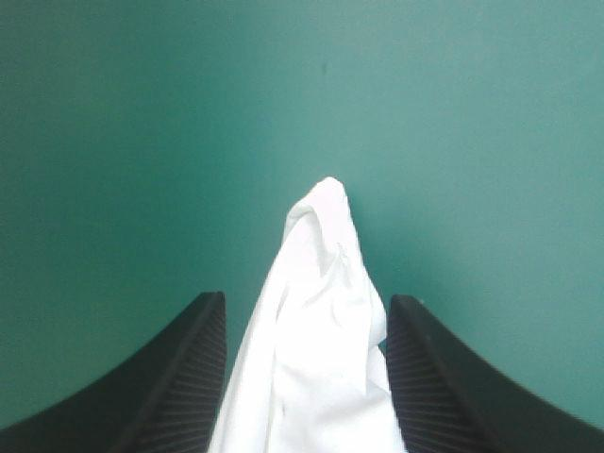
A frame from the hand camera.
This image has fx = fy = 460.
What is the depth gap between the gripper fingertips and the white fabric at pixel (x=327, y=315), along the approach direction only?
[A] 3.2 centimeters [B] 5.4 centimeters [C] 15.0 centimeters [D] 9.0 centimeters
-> D
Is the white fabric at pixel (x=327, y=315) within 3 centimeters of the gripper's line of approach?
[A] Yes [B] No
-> B
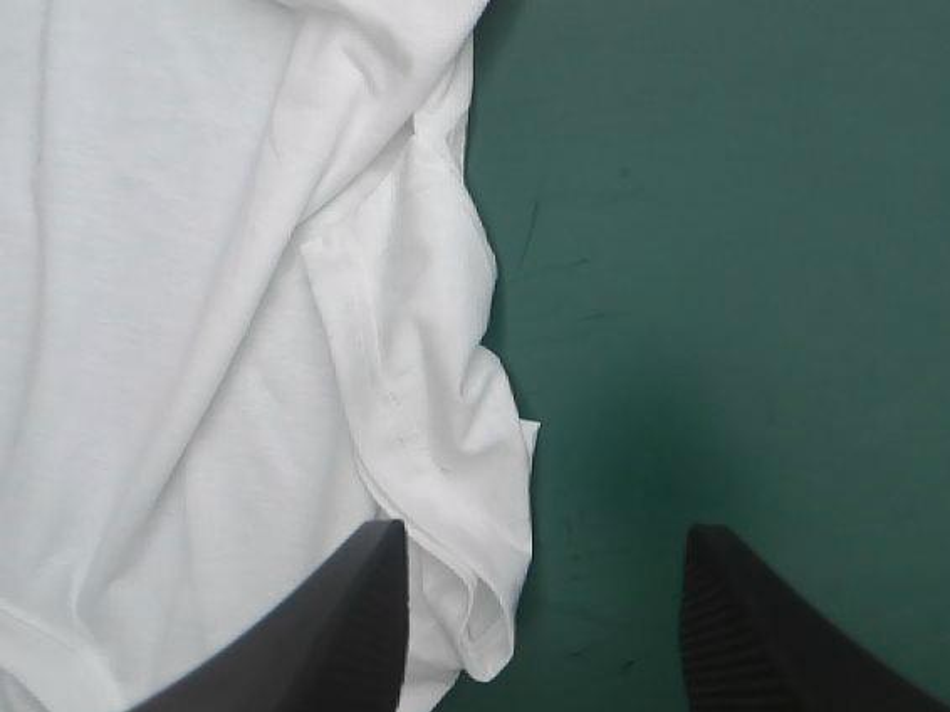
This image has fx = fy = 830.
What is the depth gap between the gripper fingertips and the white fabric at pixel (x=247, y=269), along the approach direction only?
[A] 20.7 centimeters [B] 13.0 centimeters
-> A
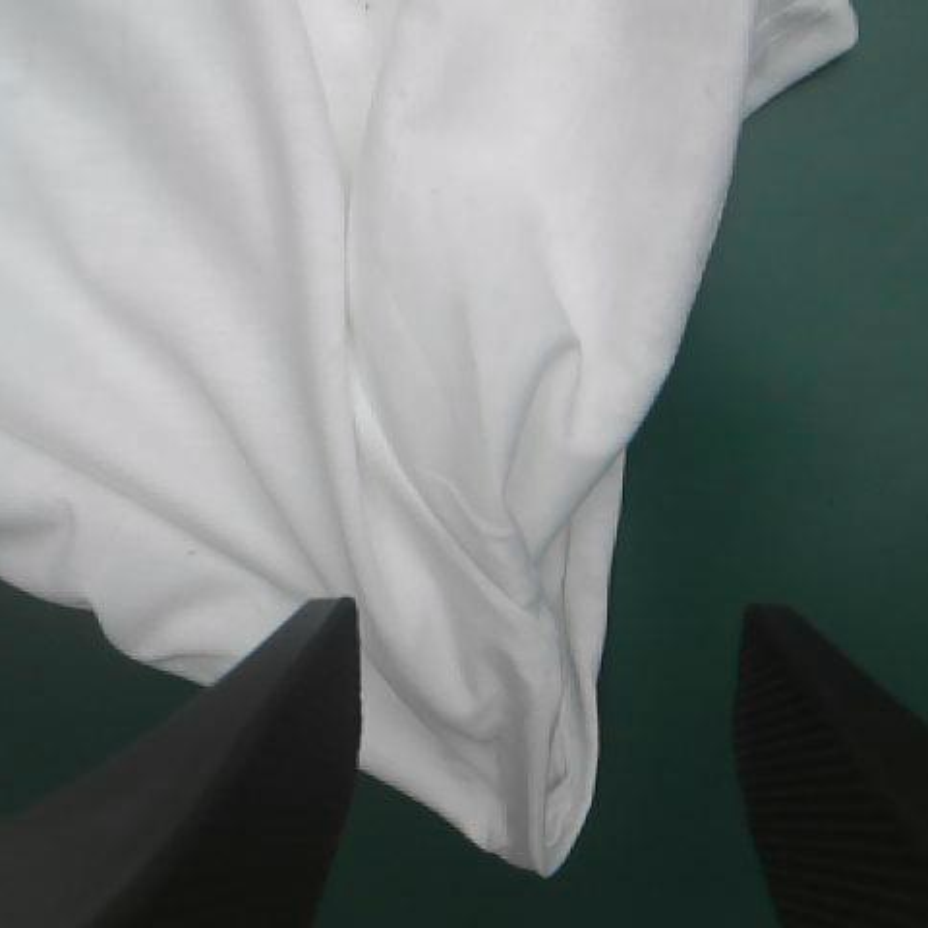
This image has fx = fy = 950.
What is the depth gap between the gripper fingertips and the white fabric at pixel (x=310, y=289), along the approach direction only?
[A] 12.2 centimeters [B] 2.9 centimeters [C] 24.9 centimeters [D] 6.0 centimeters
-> A
